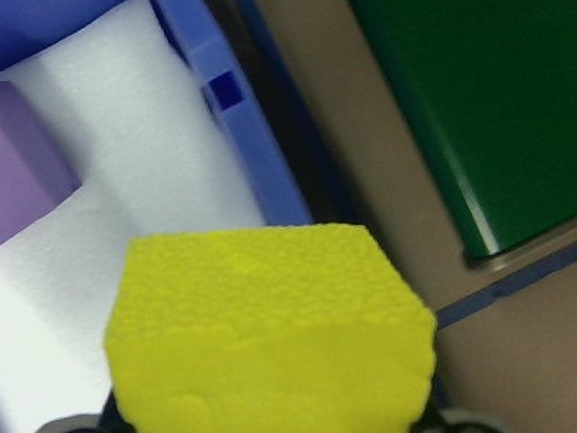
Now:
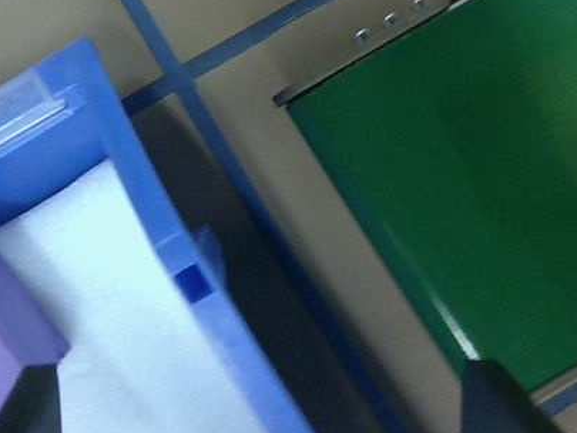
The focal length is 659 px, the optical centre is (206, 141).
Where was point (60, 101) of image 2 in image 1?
out of view
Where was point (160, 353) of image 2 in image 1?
[175, 196]
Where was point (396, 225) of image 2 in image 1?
[426, 69]
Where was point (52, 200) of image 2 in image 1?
[71, 36]
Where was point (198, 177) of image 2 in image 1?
hidden
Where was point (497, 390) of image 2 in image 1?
on the gripper
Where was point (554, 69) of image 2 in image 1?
out of view
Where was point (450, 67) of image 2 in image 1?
out of view
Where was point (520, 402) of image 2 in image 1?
on the gripper
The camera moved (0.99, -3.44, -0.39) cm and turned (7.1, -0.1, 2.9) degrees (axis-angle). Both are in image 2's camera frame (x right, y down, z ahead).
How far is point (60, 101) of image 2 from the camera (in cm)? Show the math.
Match in image 1: out of view, so can't triangulate
Depth ≈ 26.8 cm
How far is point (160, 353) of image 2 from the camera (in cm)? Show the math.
Match in image 1: (175, 196)
Lens distortion: small
Without the rotation = (175, 196) rotated by (-7.1, 0.1, -2.9) degrees = (181, 281)
Parallax in y = 281 − 353 = -72 px
Pixels from centre = 281 − 141 = 140 px
Depth = (focal length × move down − pixels from centre × move ahead) / parallax = (659 × (-3.44) − 140 × (-0.39)) / (-72) = (-2266.96 − (-54.6)) / (-72) = -2212.36 / (-72) = 30.7 cm
